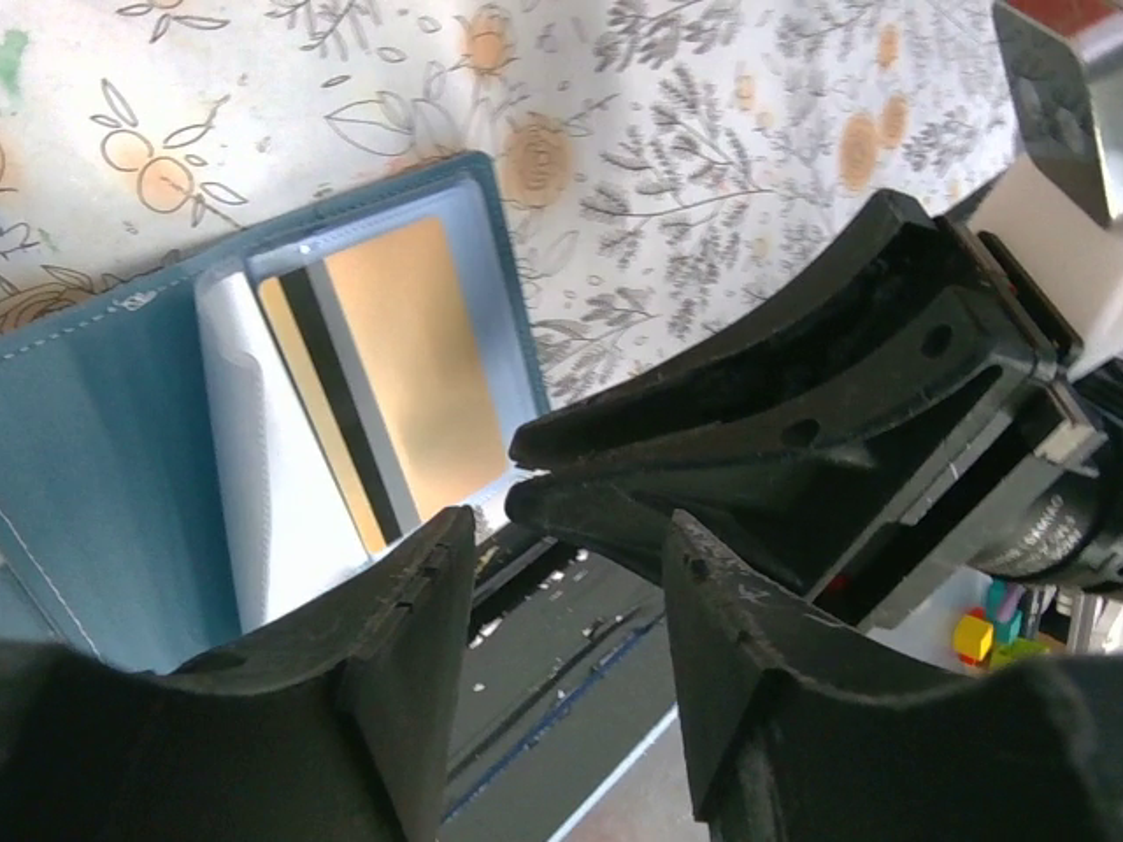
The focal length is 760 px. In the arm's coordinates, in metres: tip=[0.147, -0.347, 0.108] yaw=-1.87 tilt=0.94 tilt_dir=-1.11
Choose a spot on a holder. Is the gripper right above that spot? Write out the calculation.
Holder: at (92, 465)
Going straight down, the gripper lands at: (349, 436)
Gap right in the image ~ -0.063 m
Gap up in the image ~ 0.008 m, ignoring height (the point only appears below the landing spot because of the viewpoint)
Image right, in the arm's axes = (cos(yaw), sin(yaw)) = (cos(-1.87), sin(-1.87)) = (-0.295, -0.956)
Image up, in the arm's axes = (-sin(yaw), cos(yaw)) = (0.956, -0.295)
Move = gap right * image right + gap up * image up = -0.063 * (-0.295, -0.956) + 0.008 * (0.956, -0.295) = (0.026, 0.058) m
Goal = tip + move = (0.147, -0.347) + (0.026, 0.058) = (0.173, -0.289) m
Distance to move = sqrt(0.026**2 + 0.058**2) = 0.064 m
Lined up (within 0.02 m)? 0.064 >= 0.02, so no
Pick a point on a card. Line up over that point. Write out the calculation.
Card: at (416, 369)
Going straight down, the gripper lands at: (349, 436)
Gap right in the image ~ 0.022 m
Gap up in the image ~ 0.015 m
Image right, in the arm's axes = (cos(yaw), sin(yaw)) = (cos(-1.87), sin(-1.87)) = (-0.295, -0.956)
Image up, in the arm's axes = (-sin(yaw), cos(yaw)) = (0.956, -0.295)
Move = gap right * image right + gap up * image up = 0.022 * (-0.295, -0.956) + 0.015 * (0.956, -0.295) = (0.008, -0.025) m
Goal = tip + move = (0.147, -0.347) + (0.008, -0.025) = (0.155, -0.372) m
Distance to move = sqrt(0.008**2 + (-0.025)**2) = 0.026 m
Lined up already (within 0.02 m)? 0.026 >= 0.02, so no
